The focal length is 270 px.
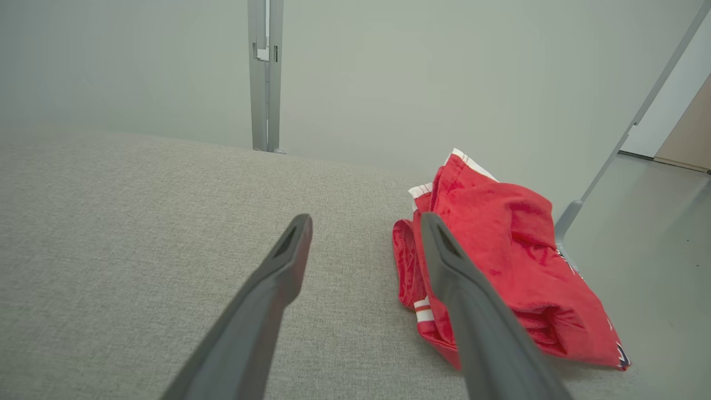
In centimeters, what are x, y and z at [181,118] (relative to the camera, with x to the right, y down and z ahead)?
(-46.6, -21.4, 72.5)

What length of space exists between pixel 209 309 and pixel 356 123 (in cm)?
61.5

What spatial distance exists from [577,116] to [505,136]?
18.2 centimetres

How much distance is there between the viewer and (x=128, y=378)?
0.161 m

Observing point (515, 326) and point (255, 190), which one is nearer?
point (515, 326)

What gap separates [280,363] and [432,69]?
0.684 m

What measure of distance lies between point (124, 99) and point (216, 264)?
74.4 cm

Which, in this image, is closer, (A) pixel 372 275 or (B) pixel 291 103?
(A) pixel 372 275

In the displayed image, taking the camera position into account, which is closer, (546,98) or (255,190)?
(255,190)

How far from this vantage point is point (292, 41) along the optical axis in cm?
64.3

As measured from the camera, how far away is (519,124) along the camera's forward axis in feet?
2.368

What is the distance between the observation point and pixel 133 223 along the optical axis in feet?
0.847

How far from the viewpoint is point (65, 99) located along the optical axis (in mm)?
700

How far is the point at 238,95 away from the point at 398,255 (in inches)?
24.79

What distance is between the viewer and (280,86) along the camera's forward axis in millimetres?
697

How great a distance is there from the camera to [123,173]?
32.6 centimetres

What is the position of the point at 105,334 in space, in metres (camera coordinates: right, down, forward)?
(-0.168, 0.091, 0.176)

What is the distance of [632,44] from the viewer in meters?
0.610

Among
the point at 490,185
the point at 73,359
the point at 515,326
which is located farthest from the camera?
the point at 490,185

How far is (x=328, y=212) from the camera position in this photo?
32.6 cm

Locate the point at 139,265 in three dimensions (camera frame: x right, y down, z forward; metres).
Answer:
(-0.178, 0.055, 0.222)

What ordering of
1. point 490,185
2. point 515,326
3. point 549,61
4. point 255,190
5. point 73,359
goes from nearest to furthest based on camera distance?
point 515,326 < point 73,359 < point 490,185 < point 255,190 < point 549,61

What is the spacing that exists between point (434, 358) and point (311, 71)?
660 millimetres
